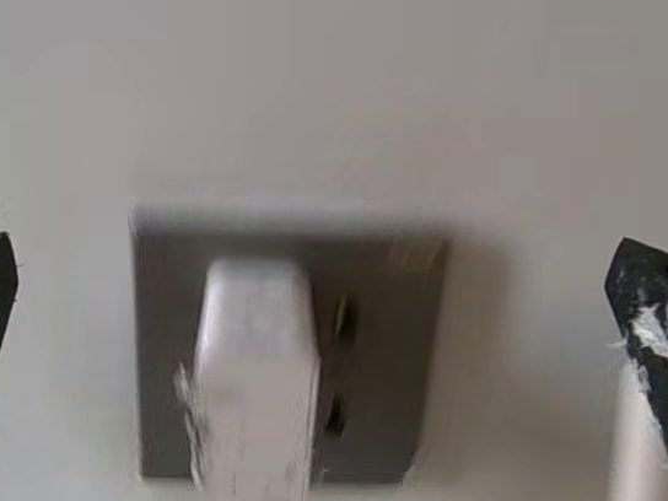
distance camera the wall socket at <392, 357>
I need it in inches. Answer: 9in.
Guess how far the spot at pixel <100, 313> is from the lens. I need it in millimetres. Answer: 232mm.
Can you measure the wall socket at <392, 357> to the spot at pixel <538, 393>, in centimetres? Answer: 5cm.
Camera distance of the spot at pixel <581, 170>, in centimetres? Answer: 23cm.
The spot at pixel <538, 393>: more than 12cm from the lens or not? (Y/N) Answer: Y.
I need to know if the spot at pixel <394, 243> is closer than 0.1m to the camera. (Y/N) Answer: N.
